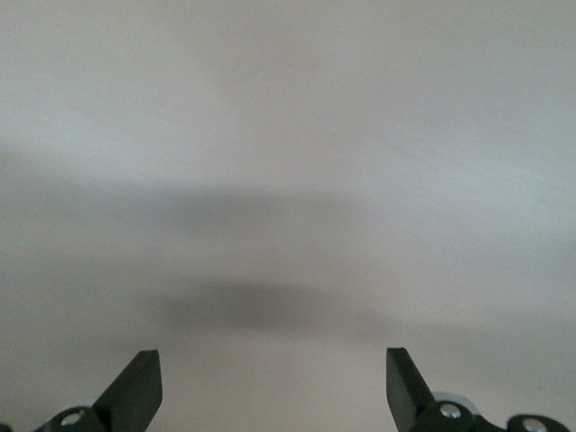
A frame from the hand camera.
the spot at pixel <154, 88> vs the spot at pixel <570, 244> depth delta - 0.04 metres.
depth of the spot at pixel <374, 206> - 0.26 metres.
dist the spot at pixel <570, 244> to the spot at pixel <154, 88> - 0.31 metres.
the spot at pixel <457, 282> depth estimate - 0.26 metres.
